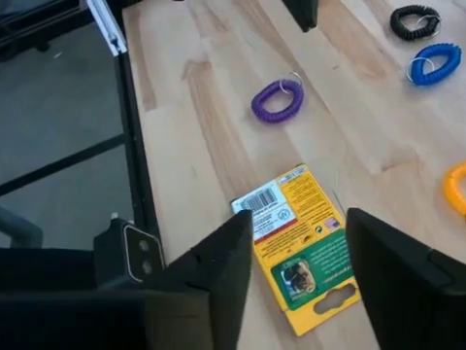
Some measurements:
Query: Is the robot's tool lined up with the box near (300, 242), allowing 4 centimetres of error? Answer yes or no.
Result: no
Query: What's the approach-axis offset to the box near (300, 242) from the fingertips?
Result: roughly 0.110 metres
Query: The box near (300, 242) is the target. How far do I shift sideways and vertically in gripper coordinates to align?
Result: right by 0.008 metres / down by 0.077 metres
